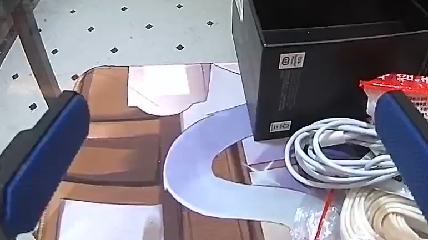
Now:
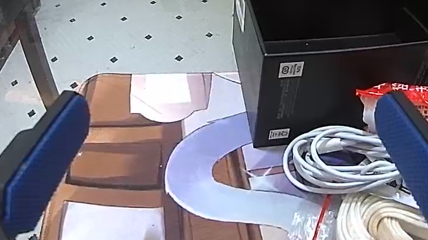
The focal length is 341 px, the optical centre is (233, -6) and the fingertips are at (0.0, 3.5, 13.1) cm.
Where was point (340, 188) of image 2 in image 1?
[343, 182]
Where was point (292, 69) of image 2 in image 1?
[292, 60]
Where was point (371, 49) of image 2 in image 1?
[374, 38]
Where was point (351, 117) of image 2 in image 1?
[354, 109]
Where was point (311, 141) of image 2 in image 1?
[313, 134]
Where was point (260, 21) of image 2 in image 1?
[259, 11]
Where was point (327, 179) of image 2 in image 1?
[330, 174]
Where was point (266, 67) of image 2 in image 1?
[266, 58]
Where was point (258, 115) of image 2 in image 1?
[259, 107]
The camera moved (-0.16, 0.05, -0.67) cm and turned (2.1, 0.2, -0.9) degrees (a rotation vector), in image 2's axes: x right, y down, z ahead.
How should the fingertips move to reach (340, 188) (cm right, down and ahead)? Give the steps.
Match in image 1: (343, 182)
Lens distortion: too large to triangulate
Depth by eye: about 14.8 cm
Right of the camera: about 5.5 cm
Down from the camera: about 9.9 cm
Offset = (right, down, depth) - fingertips = (5.5, 9.9, 14.8) - (0.0, 3.5, 13.1) = (5.5, 6.4, 1.7) cm
Between the fingers? no
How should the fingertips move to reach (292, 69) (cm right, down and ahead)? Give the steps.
Match in image 1: (292, 60)
Lens distortion: small
With the camera's turn undone = (292, 60) rotated by (-2.1, -0.2, 0.9) degrees = (290, 74)
Disparity in y = 74 - 69 = 5 px, too small to triangulate
Depth by eye: about 16.9 cm
Right of the camera = (x - centre x) * depth / focal length = (292 - 233) * 16.9 / 341 = 2.9 cm
Down from the camera = (y - centre y) * depth / focal length = (69 - (-6)) * 16.9 / 341 = 3.7 cm
Offset = (right, down, depth) - fingertips = (2.9, 3.7, 16.9) - (0.0, 3.5, 13.1) = (2.9, 0.2, 3.8) cm
Between the fingers? no
